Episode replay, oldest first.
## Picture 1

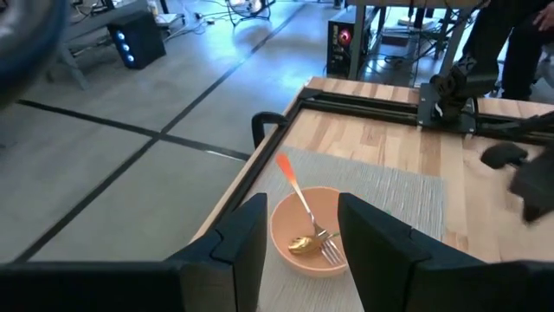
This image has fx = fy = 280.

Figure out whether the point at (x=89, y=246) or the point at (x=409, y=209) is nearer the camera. The point at (x=409, y=209).
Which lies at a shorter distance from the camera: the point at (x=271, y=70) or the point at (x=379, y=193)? The point at (x=379, y=193).
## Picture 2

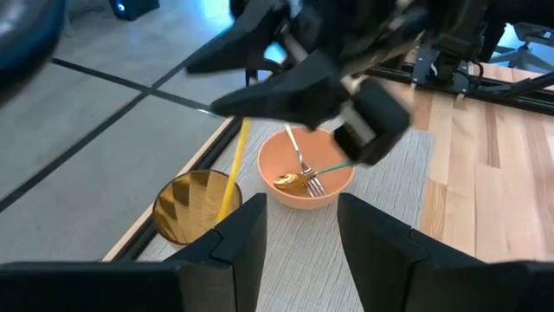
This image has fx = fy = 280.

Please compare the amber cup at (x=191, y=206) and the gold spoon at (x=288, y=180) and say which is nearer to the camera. The amber cup.
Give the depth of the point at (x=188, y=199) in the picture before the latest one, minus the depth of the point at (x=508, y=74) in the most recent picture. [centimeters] 97.2 cm.
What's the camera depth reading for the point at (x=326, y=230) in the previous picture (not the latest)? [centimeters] 47.9 cm.
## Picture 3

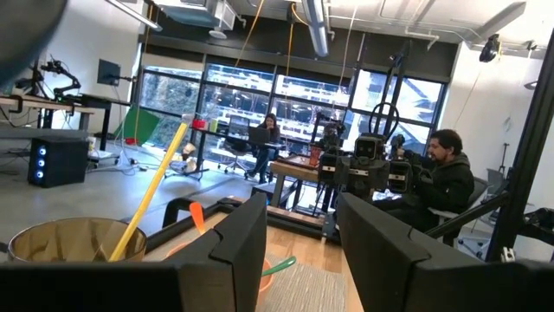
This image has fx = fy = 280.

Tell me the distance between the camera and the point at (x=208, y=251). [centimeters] 6.2 cm.
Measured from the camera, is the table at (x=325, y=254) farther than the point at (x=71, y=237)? Yes.
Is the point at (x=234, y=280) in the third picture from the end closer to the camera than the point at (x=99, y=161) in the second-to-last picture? Yes.
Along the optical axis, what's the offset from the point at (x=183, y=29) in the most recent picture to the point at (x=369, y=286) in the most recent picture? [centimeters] -484.2 cm.
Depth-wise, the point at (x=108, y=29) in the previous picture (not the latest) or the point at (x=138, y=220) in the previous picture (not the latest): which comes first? The point at (x=138, y=220) in the previous picture (not the latest).
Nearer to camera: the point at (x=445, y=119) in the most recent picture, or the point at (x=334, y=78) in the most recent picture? The point at (x=445, y=119) in the most recent picture.
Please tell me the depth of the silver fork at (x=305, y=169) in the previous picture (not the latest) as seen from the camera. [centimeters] 47.0 cm.
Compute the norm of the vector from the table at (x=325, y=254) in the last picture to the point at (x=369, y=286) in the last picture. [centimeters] 63.4 cm.
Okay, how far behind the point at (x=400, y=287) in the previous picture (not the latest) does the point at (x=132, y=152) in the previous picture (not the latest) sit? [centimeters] 162.2 cm.
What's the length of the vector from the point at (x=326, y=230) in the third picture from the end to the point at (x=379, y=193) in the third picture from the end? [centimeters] 14.7 cm.
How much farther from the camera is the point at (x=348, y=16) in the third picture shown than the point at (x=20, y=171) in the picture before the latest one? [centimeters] 235.6 cm.
